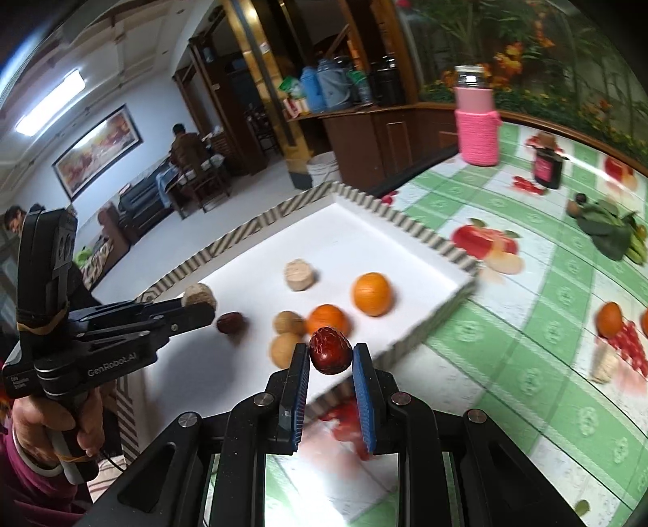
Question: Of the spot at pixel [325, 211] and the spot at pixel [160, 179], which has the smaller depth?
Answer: Of the two, the spot at pixel [325, 211] and the spot at pixel [160, 179], the one nearest the camera is the spot at pixel [325, 211].

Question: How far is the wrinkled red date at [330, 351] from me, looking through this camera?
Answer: From the viewpoint of this photo, the wrinkled red date at [330, 351] is 0.113 m away.

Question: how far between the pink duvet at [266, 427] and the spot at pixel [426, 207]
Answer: This photo doesn't show any pink duvet.

